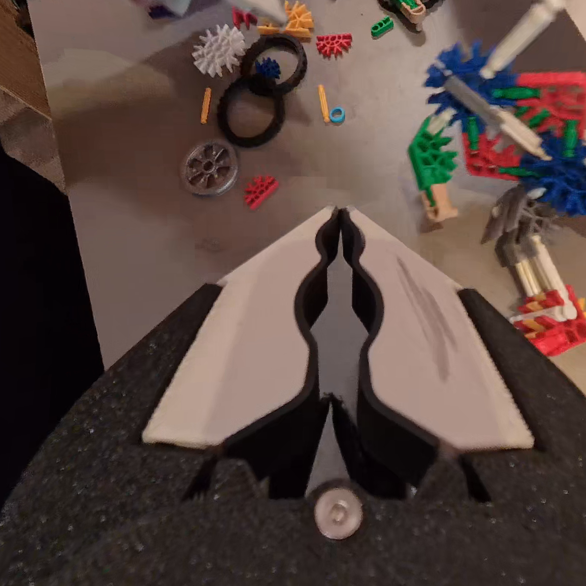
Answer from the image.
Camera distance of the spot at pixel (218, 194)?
Roughly 0.253 meters from the viewpoint.
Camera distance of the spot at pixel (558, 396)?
Roughly 0.068 meters from the viewpoint.
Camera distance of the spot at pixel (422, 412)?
Roughly 0.068 meters from the viewpoint.
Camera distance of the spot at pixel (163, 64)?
Roughly 0.289 meters from the viewpoint.
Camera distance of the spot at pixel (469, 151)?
Roughly 0.163 meters from the viewpoint.
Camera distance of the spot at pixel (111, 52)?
Roughly 0.308 meters from the viewpoint.
